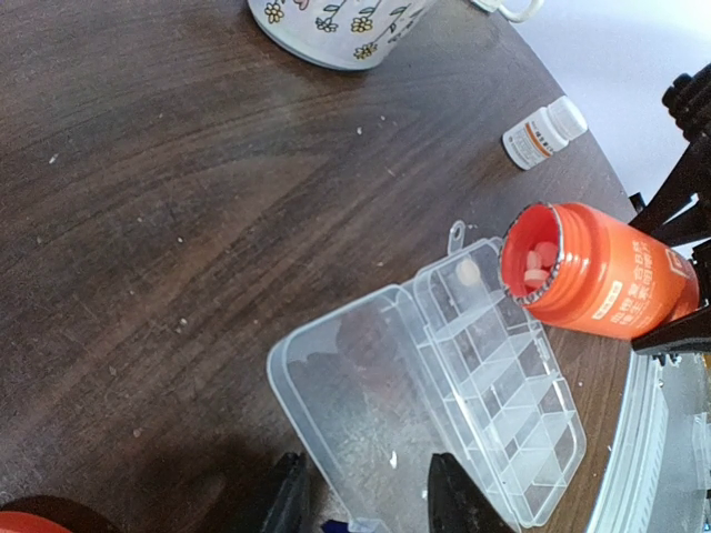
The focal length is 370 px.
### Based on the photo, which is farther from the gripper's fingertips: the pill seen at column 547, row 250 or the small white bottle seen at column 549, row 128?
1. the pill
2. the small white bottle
2. the small white bottle

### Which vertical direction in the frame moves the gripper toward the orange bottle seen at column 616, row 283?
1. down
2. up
2. up

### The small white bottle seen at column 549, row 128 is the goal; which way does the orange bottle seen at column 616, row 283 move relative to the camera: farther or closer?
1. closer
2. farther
2. farther

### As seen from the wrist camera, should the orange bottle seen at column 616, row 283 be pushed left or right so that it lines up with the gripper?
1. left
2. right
1. left

